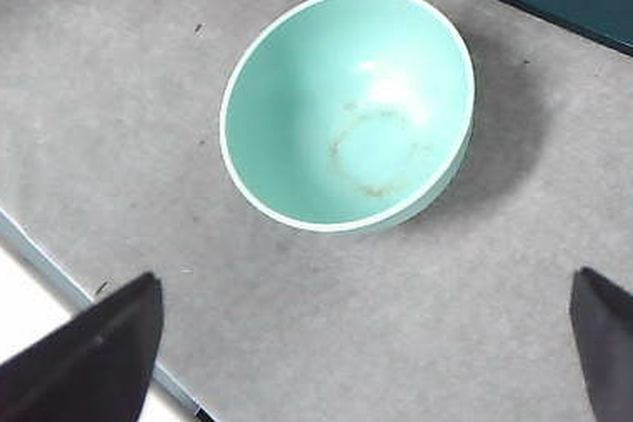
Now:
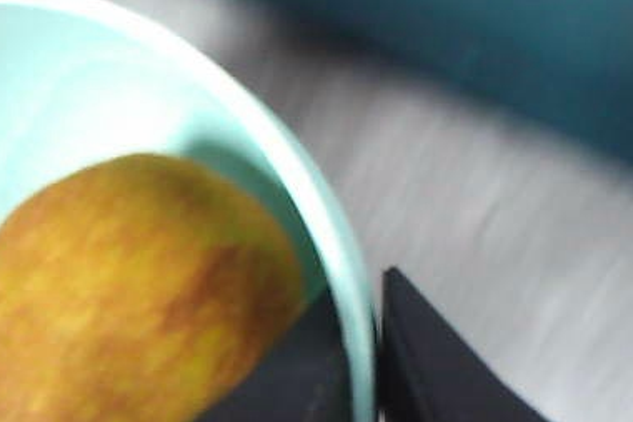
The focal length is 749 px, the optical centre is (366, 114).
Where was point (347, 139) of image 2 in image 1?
[463, 21]
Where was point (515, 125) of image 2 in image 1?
[550, 17]
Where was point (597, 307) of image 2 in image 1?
[579, 103]
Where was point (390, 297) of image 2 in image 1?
on the gripper
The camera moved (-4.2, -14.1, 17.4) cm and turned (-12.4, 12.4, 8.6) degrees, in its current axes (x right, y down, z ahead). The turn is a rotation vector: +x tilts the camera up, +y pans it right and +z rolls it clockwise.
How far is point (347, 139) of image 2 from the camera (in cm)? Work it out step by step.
In image 1: (463, 21)
Lens distortion: small
Corrected for the turn = (463, 21) rotated by (12.4, -12.4, -8.6) degrees = (272, -152)
Shift in y = -152 - 139 = -291 px
Pixels from centre = -152 - 114 = -266 px
Depth = (focal length · move down - pixels from centre · move ahead) / shift = (749 · (-14.1) - (-266) · 17.4) / (-291) = (-10560.9 - (-4628.4)) / (-291) = -5932.5 / (-291) = 20.4 cm
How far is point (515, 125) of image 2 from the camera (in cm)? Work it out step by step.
In image 1: (550, 17)
Lens distortion: small
Corrected for the turn = (550, 17) rotated by (12.4, -12.4, -8.6) degrees = (360, -166)
Shift in y = -166 - 125 = -291 px
Pixels from centre = -166 - 114 = -280 px
Depth = (focal length · move down - pixels from centre · move ahead) / shift = (749 · (-14.1) - (-280) · 17.4) / (-291) = (-10560.9 - (-4872)) / (-291) = -5688.9 / (-291) = 19.5 cm
